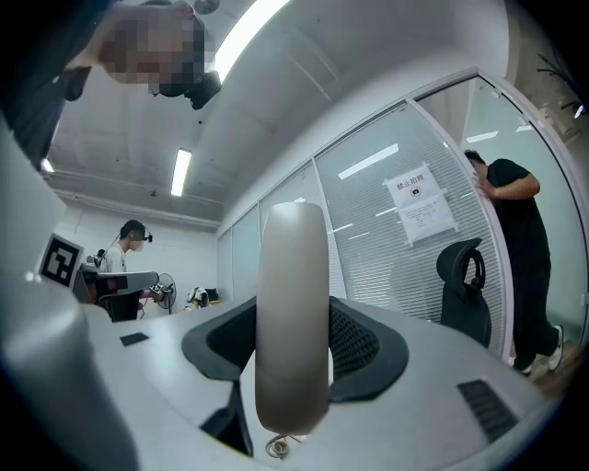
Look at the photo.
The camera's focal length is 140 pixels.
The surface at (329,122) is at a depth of 130.5 centimetres.
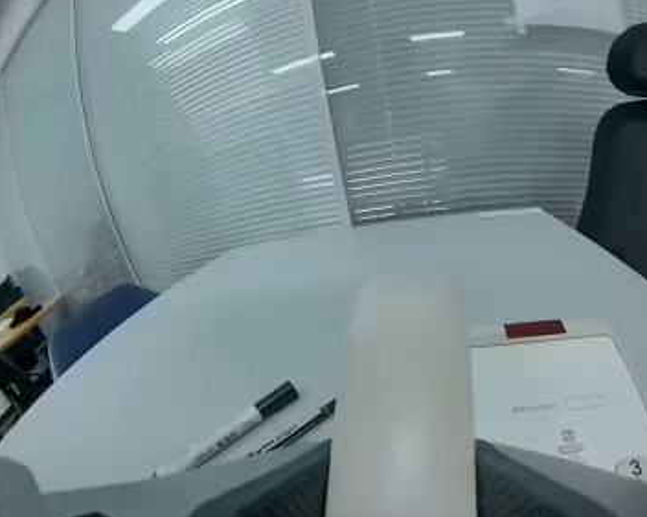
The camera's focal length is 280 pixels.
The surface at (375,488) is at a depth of 7.0 centimetres.
